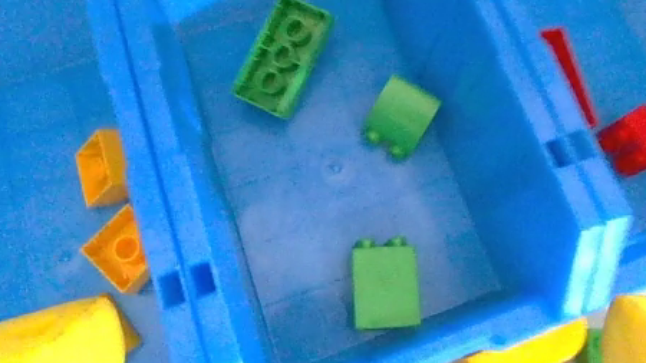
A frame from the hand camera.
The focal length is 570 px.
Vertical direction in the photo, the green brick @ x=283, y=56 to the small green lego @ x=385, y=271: down.
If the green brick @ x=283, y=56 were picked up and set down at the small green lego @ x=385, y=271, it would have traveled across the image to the right.
